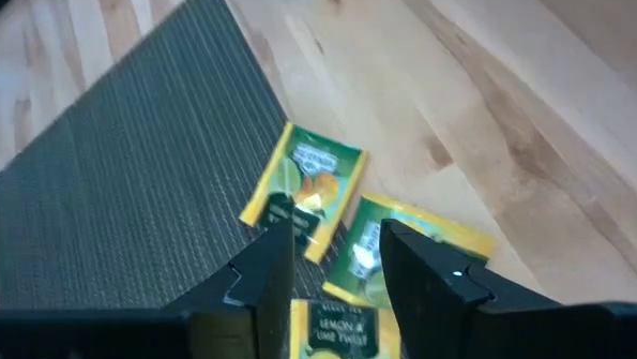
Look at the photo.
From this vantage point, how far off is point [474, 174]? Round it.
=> Close to 0.19 m.
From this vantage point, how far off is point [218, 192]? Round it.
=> Close to 0.26 m.
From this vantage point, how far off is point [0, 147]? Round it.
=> Close to 0.42 m.
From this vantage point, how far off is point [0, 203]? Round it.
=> Close to 0.39 m.
